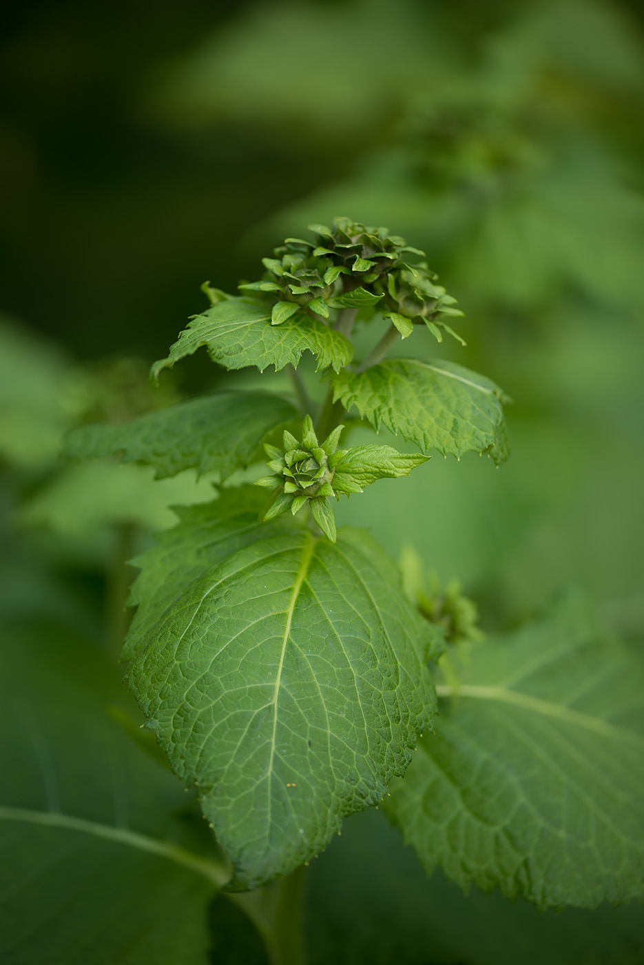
Can you estimate how long the green flower bud cluster at pixel (354, 278) is? A rough figure will do. Tell me briefly. Around 45 mm, longest side.
In this picture, how far from the camera is the green flower bud cluster at pixel (354, 278)? A rough figure will do. Tell me briefly. 264 mm or so.
